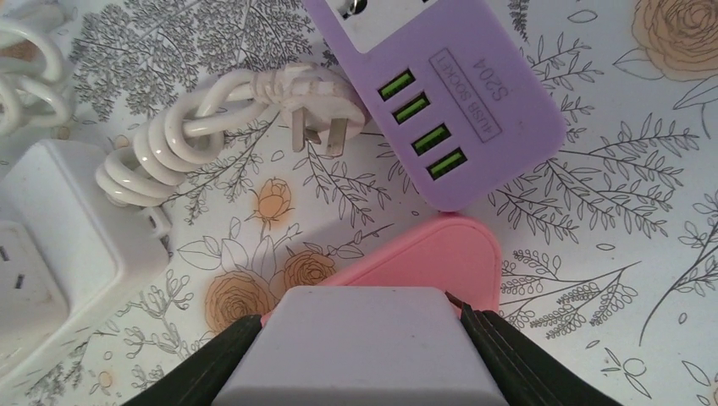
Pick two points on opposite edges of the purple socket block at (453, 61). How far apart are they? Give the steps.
True size ~ 4.8 cm
Endpoints: (371, 113), (505, 30)
Size in the image = sqrt((505 - 371)**2 + (113 - 30)**2) = 158 px
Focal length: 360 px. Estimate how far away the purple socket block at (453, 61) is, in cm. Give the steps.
Depth = focal length * true size / size in the image = 360 * 4.8 / 158 = 10.9 cm
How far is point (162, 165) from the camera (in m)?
0.154
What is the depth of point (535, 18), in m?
0.136
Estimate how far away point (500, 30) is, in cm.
11.1
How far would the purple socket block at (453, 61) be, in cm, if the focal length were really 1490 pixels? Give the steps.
Depth = focal length * true size / size in the image = 1490 * 4.8 / 158 = 45.3 cm
